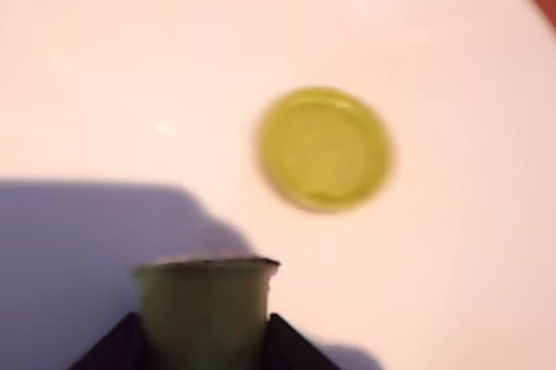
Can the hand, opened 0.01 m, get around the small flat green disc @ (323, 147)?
No.
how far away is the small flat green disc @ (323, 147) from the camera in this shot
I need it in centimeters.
16.6 cm.
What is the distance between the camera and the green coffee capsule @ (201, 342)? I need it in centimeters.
11.5 cm.
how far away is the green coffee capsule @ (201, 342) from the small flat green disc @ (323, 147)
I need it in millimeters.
67 mm.
